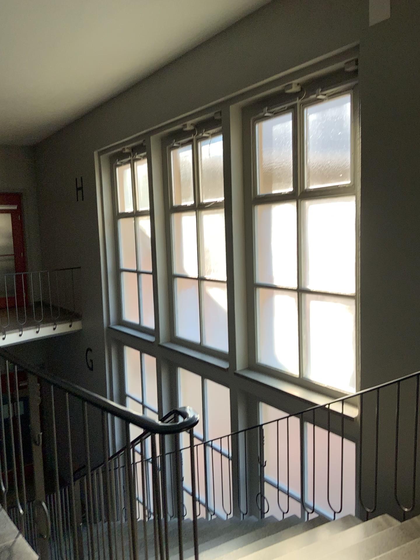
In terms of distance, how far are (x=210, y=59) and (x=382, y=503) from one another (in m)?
4.25

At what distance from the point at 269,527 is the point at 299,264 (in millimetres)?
2157

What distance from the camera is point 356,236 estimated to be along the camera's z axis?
3396mm

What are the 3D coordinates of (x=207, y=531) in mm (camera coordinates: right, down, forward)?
(-25, 2066, 3816)

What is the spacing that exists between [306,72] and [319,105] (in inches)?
12.0

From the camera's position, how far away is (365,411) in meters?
3.42

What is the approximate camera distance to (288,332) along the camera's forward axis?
4.44 m

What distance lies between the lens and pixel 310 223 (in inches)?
164

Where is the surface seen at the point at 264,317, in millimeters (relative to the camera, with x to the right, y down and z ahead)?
(548, 395, 4758)

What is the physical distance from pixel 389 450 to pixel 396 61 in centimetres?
265

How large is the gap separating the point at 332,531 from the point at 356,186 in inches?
91.8

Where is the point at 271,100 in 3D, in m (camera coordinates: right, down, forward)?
(0.55, -1.62, 4.27)

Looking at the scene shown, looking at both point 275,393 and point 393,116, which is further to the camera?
point 275,393

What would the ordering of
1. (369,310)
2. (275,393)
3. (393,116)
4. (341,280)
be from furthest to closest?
1. (275,393)
2. (341,280)
3. (369,310)
4. (393,116)

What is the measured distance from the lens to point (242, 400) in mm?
4938

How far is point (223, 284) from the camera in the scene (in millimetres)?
4996

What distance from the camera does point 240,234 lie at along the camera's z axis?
15.8ft

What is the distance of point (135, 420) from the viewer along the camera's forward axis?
1567 mm

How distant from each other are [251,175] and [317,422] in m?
2.45

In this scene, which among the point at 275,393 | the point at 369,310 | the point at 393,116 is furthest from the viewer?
the point at 275,393

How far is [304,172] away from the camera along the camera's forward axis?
4.13 metres

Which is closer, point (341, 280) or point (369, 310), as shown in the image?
point (369, 310)
